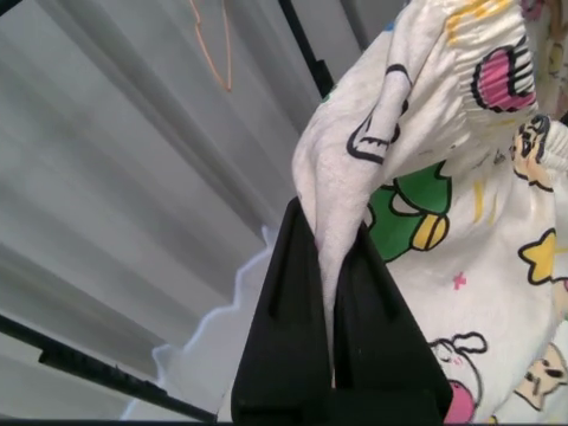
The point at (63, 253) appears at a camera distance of 1054 mm.
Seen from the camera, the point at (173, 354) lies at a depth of 1384 mm.
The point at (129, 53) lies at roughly 984 mm from the camera.
